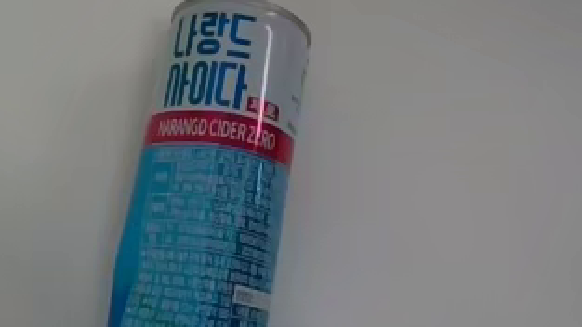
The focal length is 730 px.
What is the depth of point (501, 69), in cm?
29.1
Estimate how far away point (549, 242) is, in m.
0.28
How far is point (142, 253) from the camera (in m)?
0.24
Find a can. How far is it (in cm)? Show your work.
Location: (199, 244)
Edge pixels: (134, 186), (283, 208)
Size in the image = √((283 - 134)² + (208 - 186)²) = 151 px
Real size ≈ 5.0 cm
Distance from the camera = focal length × real size / size in the image = 730 × 5.0 / 151 = 24.2 cm
